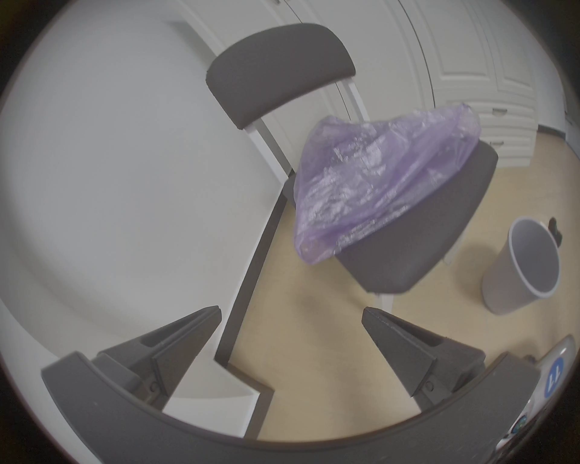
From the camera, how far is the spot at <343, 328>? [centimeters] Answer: around 49.0 cm
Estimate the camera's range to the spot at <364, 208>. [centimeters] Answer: around 16.9 cm
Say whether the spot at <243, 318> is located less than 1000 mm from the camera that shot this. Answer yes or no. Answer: yes
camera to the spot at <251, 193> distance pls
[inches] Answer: around 34.4 in
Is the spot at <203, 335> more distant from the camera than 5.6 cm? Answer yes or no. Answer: yes
